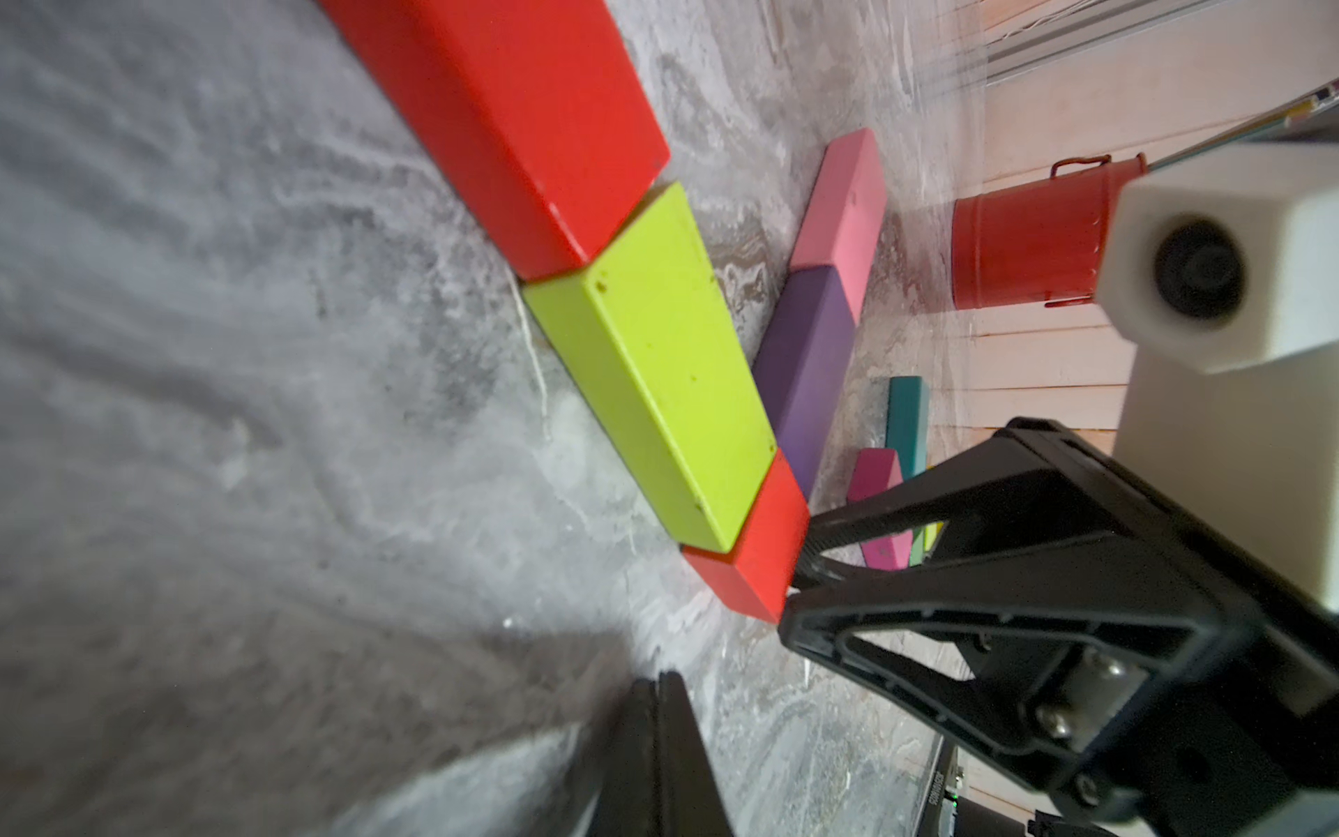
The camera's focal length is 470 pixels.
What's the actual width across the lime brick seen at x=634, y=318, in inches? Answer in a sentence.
A gripper closing on the lime brick seen at x=634, y=318 needs an opening of about 1.2 in.
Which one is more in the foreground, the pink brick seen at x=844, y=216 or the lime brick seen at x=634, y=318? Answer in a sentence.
Comparing the pink brick seen at x=844, y=216 and the lime brick seen at x=634, y=318, the smaller distance from the camera belongs to the lime brick.
